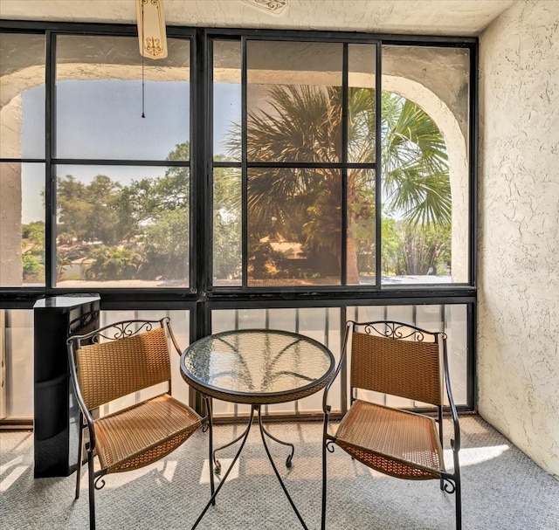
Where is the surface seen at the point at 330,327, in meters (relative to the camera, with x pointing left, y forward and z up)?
(-0.38, 2.28, -0.46)

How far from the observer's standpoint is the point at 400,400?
7.58 ft

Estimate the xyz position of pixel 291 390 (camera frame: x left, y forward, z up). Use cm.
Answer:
(-5, 129, -52)

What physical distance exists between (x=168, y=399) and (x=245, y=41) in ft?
7.75

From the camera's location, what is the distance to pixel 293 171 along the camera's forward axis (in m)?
2.17

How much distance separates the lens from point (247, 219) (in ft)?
7.09

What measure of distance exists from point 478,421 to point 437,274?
1.09 metres

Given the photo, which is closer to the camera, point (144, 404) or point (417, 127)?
point (144, 404)

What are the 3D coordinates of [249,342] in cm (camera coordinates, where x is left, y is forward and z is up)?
(18, 180, -45)

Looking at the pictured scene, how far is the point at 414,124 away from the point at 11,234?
293cm

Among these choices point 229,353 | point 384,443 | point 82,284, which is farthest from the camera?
point 82,284

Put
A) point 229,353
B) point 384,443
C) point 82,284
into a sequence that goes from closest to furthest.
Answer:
point 384,443
point 229,353
point 82,284

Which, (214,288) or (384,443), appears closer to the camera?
(384,443)

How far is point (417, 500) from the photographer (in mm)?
1586

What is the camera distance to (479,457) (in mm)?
1883

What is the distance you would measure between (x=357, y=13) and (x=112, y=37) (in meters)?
1.66

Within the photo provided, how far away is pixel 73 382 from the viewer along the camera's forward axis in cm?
143

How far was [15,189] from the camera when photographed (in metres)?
2.11

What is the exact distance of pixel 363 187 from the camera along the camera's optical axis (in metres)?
2.21

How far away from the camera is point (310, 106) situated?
216cm

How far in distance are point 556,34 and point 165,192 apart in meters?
2.46

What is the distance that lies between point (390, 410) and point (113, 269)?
1.98 meters

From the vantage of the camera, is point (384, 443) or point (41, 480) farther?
point (41, 480)
